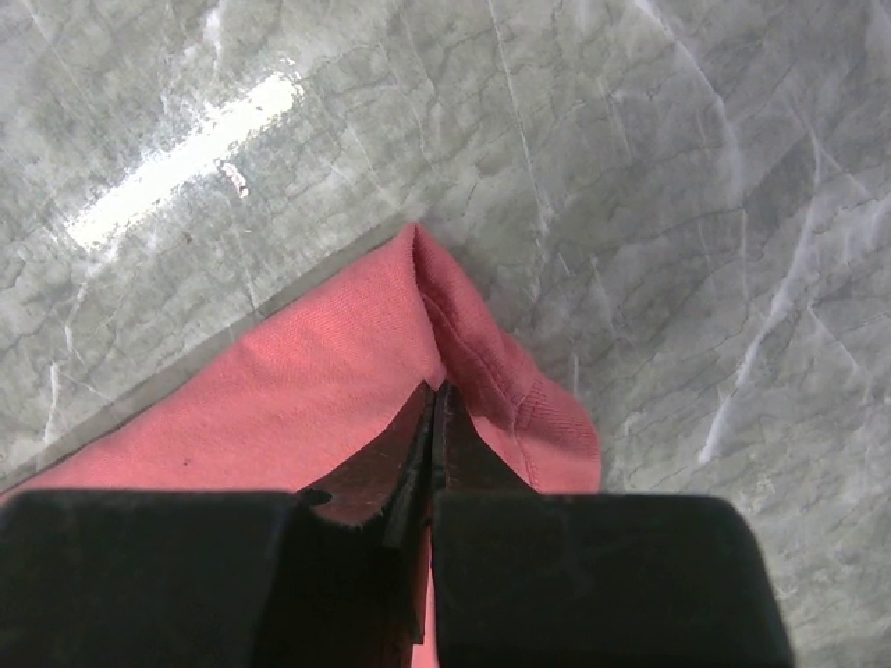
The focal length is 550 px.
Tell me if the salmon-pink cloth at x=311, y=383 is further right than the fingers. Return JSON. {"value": false}
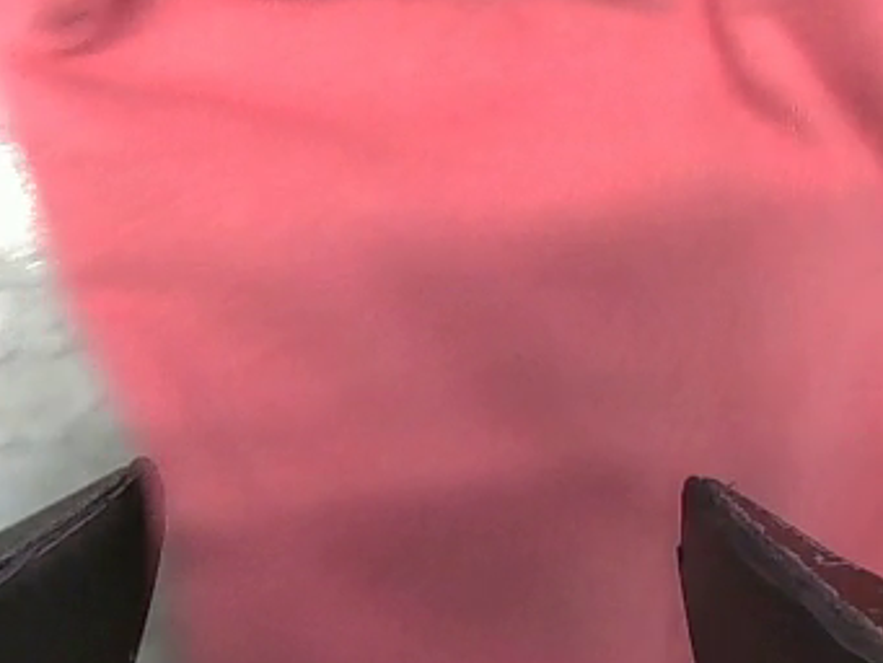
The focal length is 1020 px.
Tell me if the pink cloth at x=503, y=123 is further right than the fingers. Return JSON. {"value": true}
